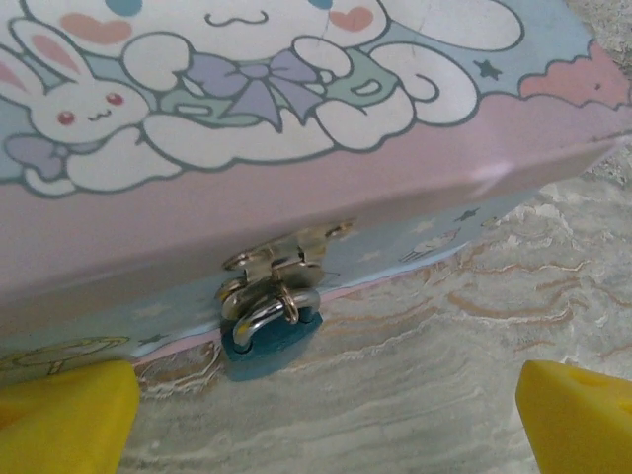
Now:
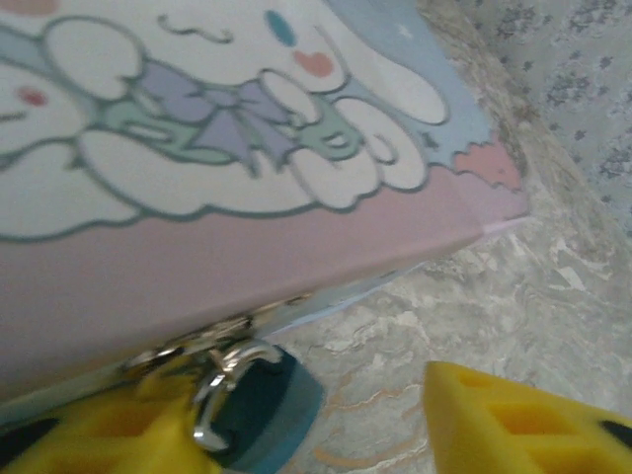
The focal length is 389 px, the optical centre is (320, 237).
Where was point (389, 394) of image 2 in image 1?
[524, 268]
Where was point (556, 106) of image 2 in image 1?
out of view
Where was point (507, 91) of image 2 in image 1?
out of view
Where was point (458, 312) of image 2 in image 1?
[612, 212]
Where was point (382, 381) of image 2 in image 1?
[517, 257]
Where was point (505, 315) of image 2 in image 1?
out of view
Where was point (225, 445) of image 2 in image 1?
moved
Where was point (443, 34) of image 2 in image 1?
out of view
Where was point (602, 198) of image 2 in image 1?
out of view
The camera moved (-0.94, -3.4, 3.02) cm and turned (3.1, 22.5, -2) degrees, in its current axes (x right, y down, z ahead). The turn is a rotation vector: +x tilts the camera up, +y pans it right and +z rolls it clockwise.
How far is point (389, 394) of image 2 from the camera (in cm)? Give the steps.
Match in image 1: (524, 268)
Lens distortion: small
With the camera's turn undone = (524, 268) rotated by (-3.1, -22.5, 2) degrees = (354, 289)
Shift in y = 289 - 394 = -105 px
Pixels from centre = 289 - 237 = 52 px
Depth = (focal length × move down - pixels from centre × move ahead) / shift = (389 × (-3.4) - 52 × 3.02) / (-105) = (-1322.6 - 157.04) / (-105) = -1479.64 / (-105) = 14.1 cm
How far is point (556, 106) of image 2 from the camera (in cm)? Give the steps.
Match in image 1: out of view, so can't triangulate
Estimated depth ≈ 51.1 cm
